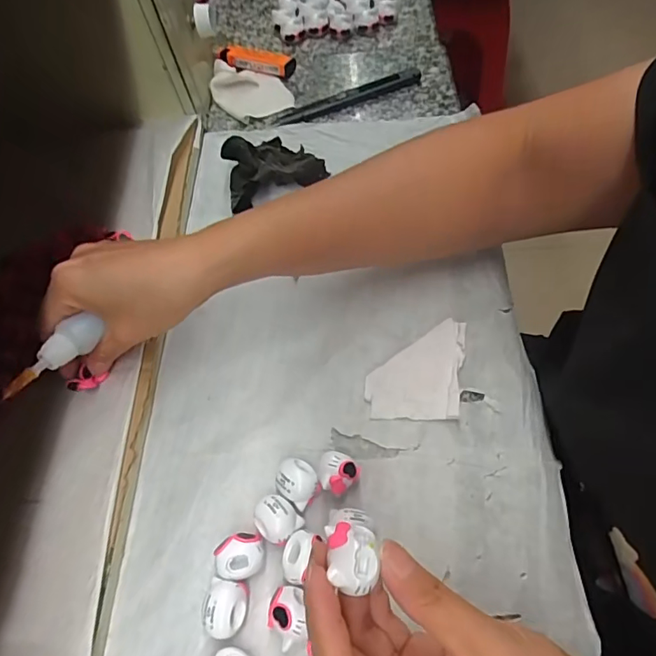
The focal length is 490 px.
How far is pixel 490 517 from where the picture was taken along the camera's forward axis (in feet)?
0.89

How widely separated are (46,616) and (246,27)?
1.856 feet

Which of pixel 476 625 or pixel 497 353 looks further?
pixel 497 353

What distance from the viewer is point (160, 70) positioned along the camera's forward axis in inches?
15.73

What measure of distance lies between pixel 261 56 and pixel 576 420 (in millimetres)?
433

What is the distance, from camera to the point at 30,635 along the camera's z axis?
250 millimetres

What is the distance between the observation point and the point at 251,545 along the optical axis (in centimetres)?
25.7

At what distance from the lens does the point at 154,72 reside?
1.315 feet

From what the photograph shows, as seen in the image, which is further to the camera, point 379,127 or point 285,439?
point 379,127

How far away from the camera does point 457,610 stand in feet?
0.60

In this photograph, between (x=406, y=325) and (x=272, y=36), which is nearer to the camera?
(x=406, y=325)

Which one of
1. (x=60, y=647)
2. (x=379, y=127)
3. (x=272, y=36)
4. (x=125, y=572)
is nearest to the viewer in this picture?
(x=60, y=647)

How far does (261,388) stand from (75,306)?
117 millimetres

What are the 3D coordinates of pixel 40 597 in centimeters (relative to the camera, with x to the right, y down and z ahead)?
(-15.1, 14.2, 25.9)

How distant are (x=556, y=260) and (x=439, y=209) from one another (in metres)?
0.21

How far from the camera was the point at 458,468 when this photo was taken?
0.28 meters

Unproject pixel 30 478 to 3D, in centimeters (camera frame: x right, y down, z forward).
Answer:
(-17.4, 8.8, 28.9)

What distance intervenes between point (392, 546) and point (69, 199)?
1.195ft

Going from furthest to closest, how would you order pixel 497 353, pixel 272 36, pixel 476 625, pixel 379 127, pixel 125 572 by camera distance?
pixel 272 36, pixel 379 127, pixel 497 353, pixel 125 572, pixel 476 625

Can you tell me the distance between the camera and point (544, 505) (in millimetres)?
269

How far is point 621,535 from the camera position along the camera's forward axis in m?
0.24

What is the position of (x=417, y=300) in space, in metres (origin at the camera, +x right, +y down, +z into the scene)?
(0.062, -0.019, 0.340)

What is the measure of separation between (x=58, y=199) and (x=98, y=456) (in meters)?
0.23
